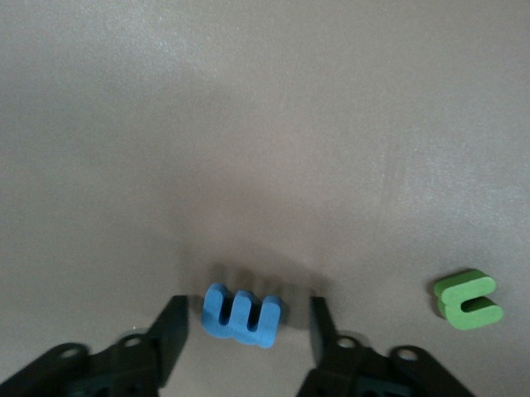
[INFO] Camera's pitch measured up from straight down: 10 degrees
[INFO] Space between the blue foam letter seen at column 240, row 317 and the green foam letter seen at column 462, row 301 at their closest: 7.1 cm
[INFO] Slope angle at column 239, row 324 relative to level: 6 degrees
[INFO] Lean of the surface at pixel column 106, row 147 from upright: 90 degrees
